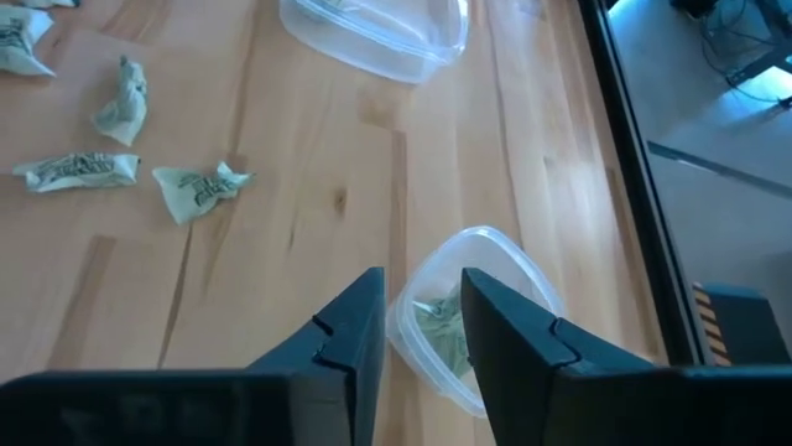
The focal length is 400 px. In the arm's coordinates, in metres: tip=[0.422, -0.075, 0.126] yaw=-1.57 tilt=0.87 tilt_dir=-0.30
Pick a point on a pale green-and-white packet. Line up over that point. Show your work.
Pale green-and-white packet: pixel (78, 169)
Spot straight below the gripper: (332, 355)
Offset right in the picture ≈ -0.141 m
Offset up in the picture ≈ 0.082 m
Picture right, in the arm's axes = (cos(yaw), sin(yaw)) = (cos(-1.57), sin(-1.57)) = (0.001, -1.000)
Picture up, in the arm's axes = (-sin(yaw), cos(yaw)) = (1.000, 0.001)
Move = offset right × picture right + offset up × picture up = -0.141 × (0.001, -1.000) + 0.082 × (1.000, 0.001) = (0.082, 0.141) m
Target = tip + move = (0.422, -0.075) + (0.082, 0.141) = (0.504, 0.066) m
Length of the move = √(0.082² + 0.141²) = 0.163 m
Lined up already (within 0.02 m)? 0.163 ≥ 0.02, so no
